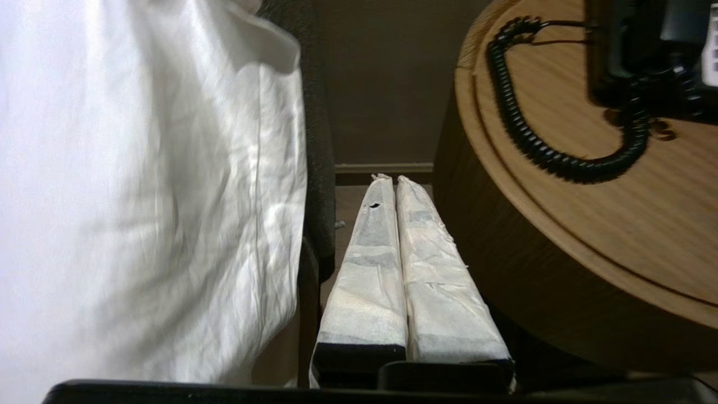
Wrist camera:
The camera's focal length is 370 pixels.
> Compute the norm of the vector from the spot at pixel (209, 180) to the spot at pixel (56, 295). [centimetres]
10.0 centimetres.
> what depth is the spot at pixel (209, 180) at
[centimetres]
23.5 centimetres.
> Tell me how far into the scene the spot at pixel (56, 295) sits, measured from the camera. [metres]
0.163 metres.
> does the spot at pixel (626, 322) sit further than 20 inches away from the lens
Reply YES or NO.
NO.
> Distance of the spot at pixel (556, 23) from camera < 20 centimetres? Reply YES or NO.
NO.
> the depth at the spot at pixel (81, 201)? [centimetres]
17.5 centimetres.
